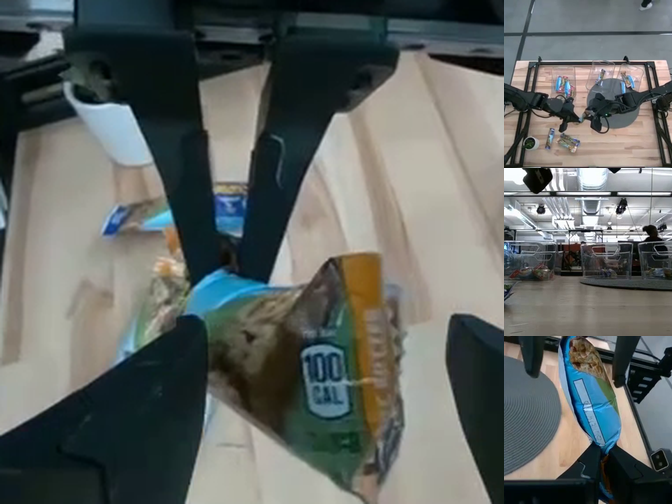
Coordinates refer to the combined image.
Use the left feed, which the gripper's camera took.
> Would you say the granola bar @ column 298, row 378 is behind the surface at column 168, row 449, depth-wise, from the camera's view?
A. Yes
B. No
A
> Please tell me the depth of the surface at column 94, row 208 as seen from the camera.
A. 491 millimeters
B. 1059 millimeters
A
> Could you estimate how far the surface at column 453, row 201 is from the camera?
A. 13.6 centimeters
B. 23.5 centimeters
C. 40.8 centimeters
C
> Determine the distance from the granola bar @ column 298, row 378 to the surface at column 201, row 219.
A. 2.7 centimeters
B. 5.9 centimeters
B
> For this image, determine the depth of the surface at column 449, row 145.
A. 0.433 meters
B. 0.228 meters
A
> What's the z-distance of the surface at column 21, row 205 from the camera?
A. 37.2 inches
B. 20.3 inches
B
